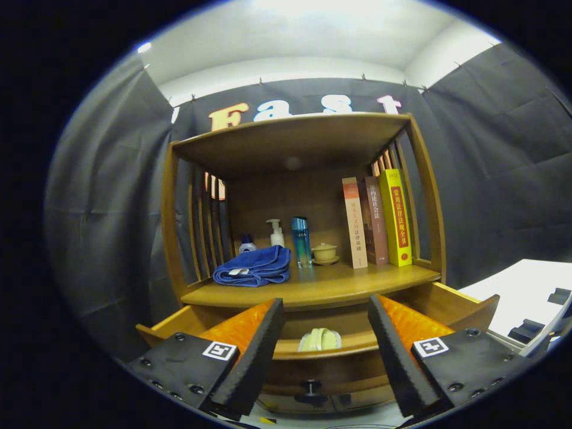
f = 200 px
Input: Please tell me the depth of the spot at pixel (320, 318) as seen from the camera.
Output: 0.399 m
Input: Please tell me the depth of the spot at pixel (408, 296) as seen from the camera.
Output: 0.373 m
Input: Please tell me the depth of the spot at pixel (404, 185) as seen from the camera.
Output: 0.434 m
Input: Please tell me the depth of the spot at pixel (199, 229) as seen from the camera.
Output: 0.527 m
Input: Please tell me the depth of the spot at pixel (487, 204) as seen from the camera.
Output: 0.812 m
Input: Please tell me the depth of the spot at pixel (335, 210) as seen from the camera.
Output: 0.711 m
